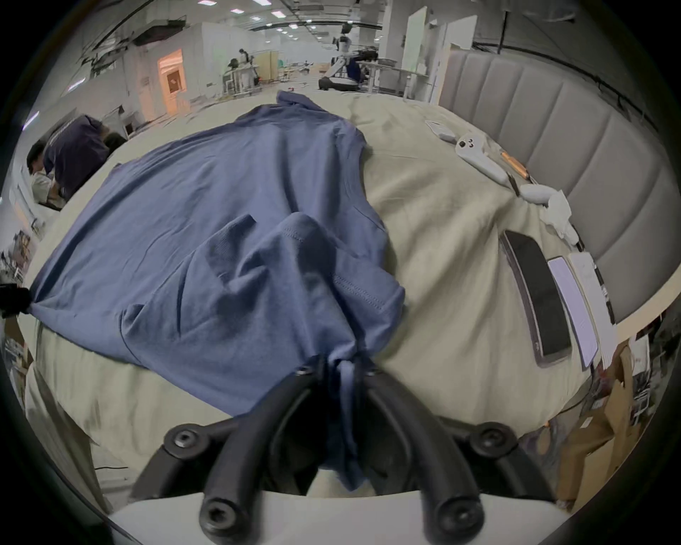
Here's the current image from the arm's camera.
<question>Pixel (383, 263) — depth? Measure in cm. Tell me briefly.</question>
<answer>About 15.1 cm.</answer>
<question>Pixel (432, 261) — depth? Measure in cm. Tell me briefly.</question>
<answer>About 15.0 cm.</answer>
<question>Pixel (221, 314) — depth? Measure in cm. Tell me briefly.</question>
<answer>About 12.6 cm.</answer>
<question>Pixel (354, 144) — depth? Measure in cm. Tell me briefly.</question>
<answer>About 25.1 cm.</answer>
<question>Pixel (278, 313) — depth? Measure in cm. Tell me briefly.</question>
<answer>About 13.3 cm.</answer>
